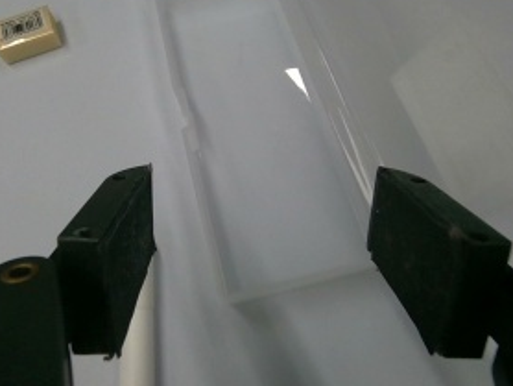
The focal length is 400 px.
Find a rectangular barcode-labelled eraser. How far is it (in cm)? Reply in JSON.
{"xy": [26, 36], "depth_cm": 21.7}
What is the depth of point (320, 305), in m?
0.157
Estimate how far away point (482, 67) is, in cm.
12.3
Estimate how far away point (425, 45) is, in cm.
14.3
